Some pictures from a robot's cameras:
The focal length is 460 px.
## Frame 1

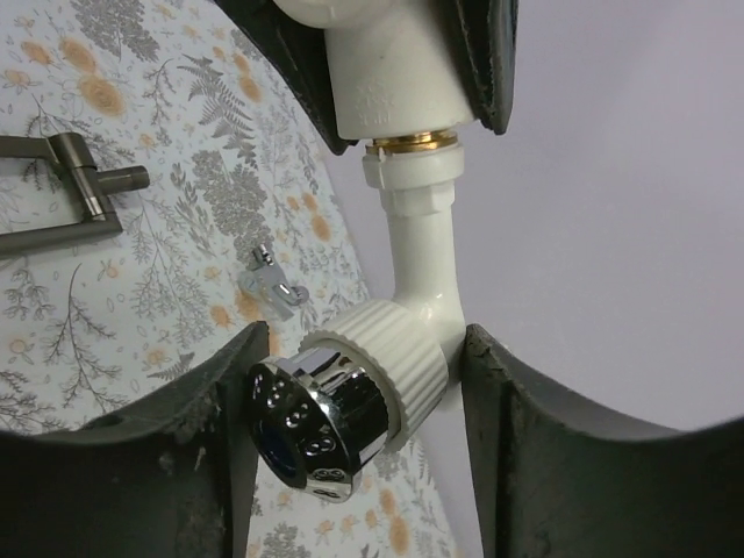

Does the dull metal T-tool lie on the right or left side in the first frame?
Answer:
left
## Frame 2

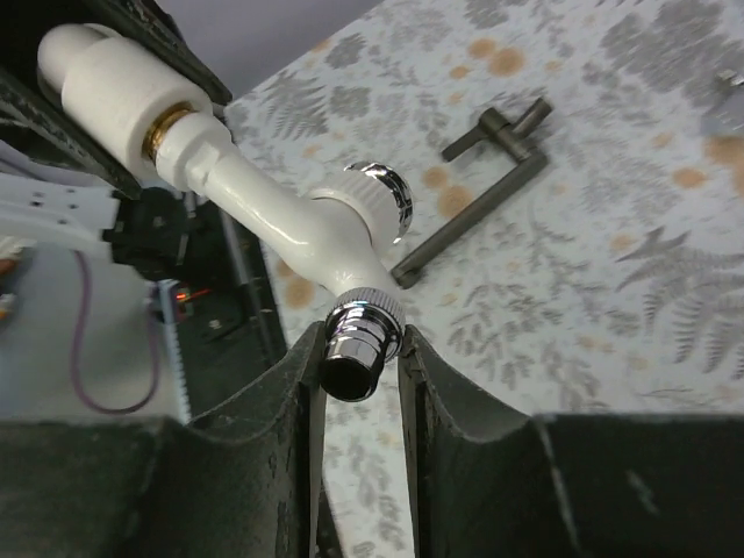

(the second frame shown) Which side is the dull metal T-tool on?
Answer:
right
